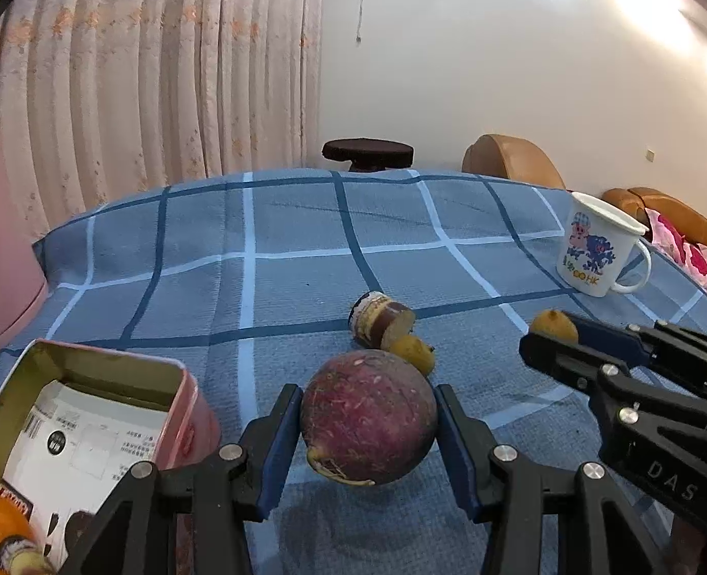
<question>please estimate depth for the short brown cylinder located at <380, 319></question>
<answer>191 millimetres.</answer>
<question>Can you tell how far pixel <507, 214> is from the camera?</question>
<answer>374 millimetres.</answer>
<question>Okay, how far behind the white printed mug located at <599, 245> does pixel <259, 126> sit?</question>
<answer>1400 millimetres.</answer>
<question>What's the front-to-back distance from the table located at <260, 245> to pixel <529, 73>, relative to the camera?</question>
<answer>1415 millimetres.</answer>
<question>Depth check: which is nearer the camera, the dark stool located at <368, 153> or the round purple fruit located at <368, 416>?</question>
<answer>The round purple fruit.</answer>
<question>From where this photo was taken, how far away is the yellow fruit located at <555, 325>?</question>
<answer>126 millimetres.</answer>
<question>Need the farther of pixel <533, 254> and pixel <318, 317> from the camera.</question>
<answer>Pixel <533, 254>.</answer>
